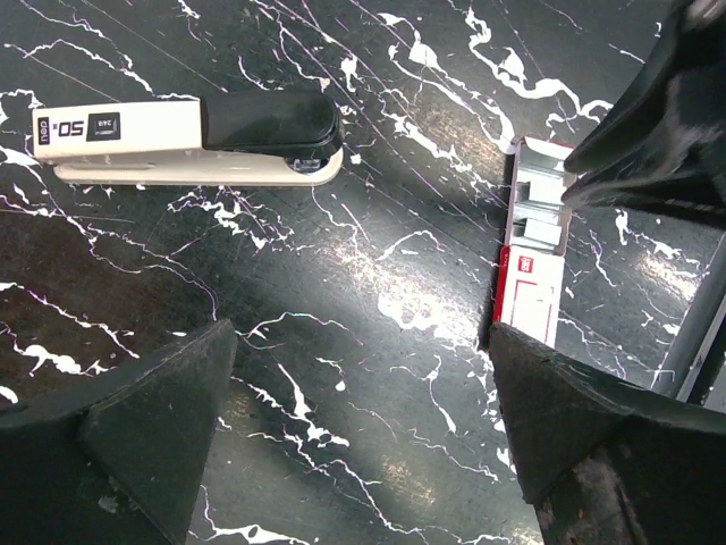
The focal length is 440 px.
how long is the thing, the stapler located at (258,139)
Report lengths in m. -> 0.145m.
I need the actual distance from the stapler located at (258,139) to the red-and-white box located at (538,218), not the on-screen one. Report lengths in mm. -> 185mm.
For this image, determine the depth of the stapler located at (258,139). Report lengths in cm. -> 20.2cm.
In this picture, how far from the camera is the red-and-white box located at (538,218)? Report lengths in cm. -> 28.7cm.
